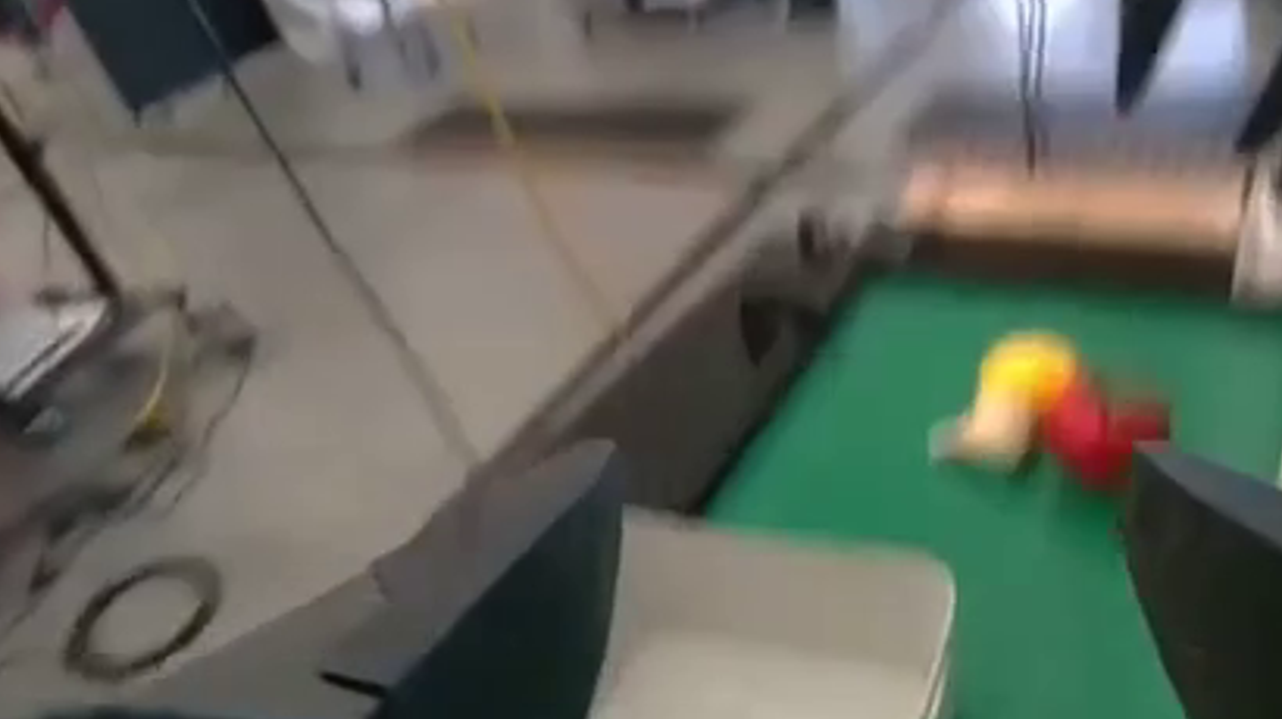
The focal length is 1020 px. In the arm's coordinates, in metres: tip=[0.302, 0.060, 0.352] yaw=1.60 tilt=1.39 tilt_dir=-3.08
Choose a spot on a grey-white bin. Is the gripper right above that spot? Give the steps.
Grey-white bin: at (755, 695)
Going straight down, the gripper lands: below the picture
Offset right in the picture ≈ -0.094 m
Offset up in the picture ≈ 0.265 m
Picture right, in the arm's axes = (cos(yaw), sin(yaw)) = (cos(1.60), sin(1.60)) = (-0.029, 1.000)
Picture up, in the arm's axes = (-sin(yaw), cos(yaw)) = (-1.000, -0.029)
Move = offset right · picture right + offset up · picture up = -0.094 · (-0.029, 1.000) + 0.265 · (-1.000, -0.029) = (-0.262, -0.102) m
Target = tip + move = (0.302, 0.060) + (-0.262, -0.102) = (0.040, -0.042) m
Length of the move = √((-0.262)² + (-0.102)²) = 0.281 m
Lined up (within 0.02 m)? 0.281 ≥ 0.02, so no
